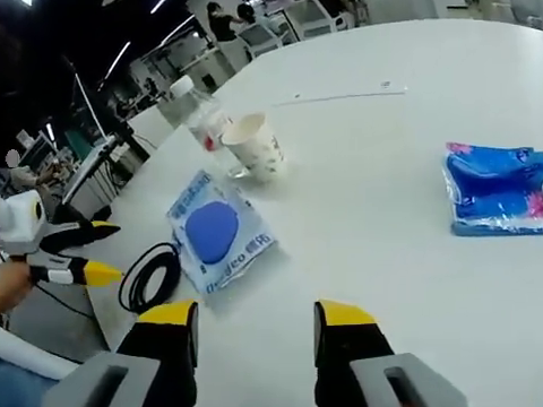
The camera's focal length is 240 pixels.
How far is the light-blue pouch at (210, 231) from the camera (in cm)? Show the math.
Physical span ~ 11.8 cm
Opposite edges: (181, 260), (244, 199)
Span in the image = sqrt((244 - 181)**2 + (260 - 199)**2) = 88 px
Depth = focal length * physical span / span in the image = 240 * 11.8 / 88 = 32.2 cm
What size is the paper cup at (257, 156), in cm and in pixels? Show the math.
Physical span ~ 9.7 cm
Opposite edges: (239, 119), (269, 180)
Span in the image = sqrt((269 - 239)**2 + (180 - 119)**2) = 68 px
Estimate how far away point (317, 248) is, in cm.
22.6
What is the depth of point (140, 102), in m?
4.874
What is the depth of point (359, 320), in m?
0.083
